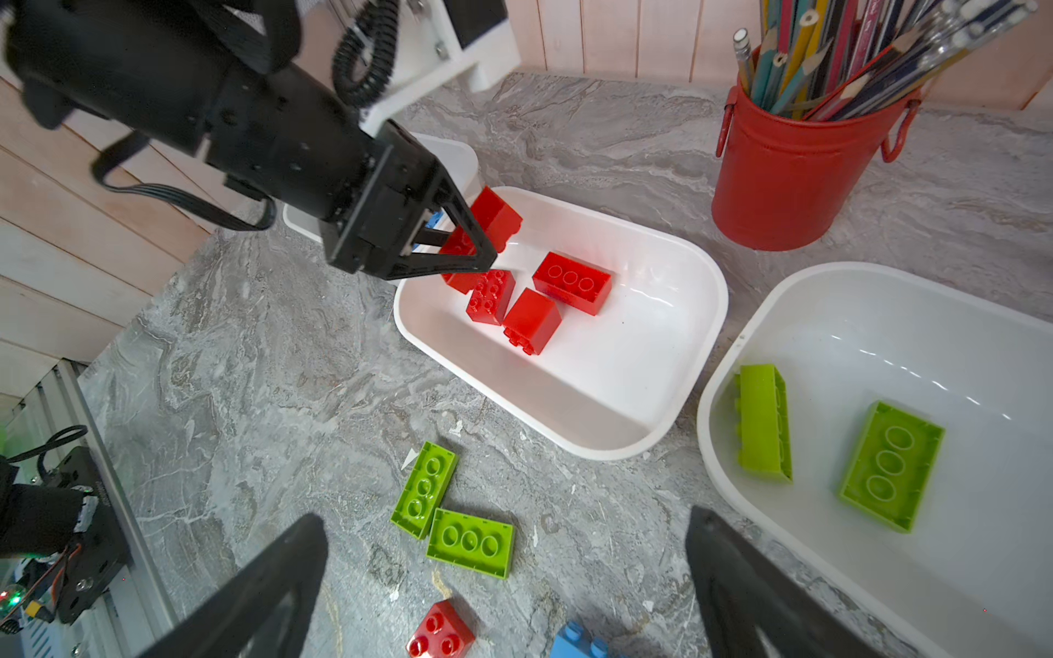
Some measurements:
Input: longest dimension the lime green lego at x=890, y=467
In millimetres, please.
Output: Roughly 64 millimetres at its longest.
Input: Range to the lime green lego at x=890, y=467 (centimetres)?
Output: 22.1 centimetres or so.
